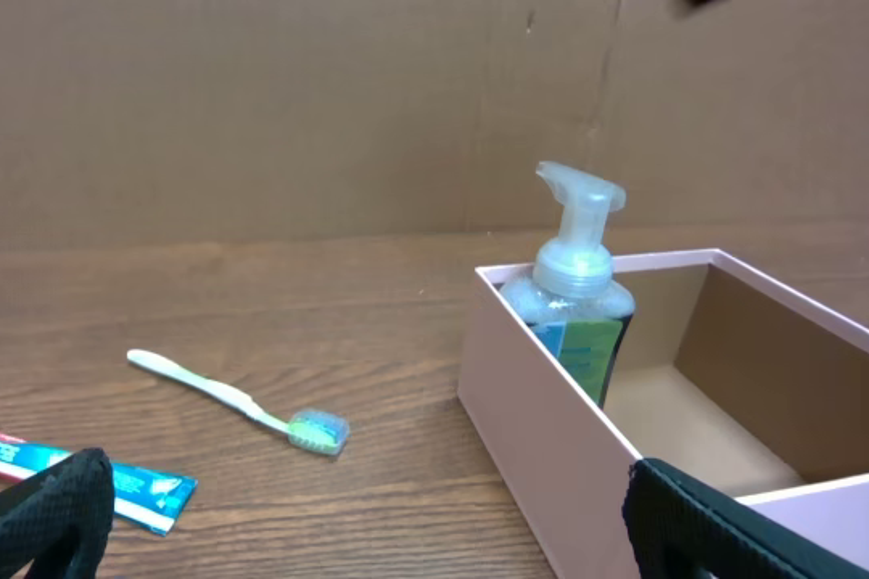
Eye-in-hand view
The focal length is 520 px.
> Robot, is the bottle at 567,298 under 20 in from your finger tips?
Yes.
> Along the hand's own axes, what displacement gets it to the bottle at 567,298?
Right by 4.3 in, down by 2.4 in, forward by 7.6 in.
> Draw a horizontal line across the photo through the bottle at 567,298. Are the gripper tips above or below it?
Below.
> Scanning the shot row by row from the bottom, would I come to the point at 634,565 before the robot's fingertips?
Yes.
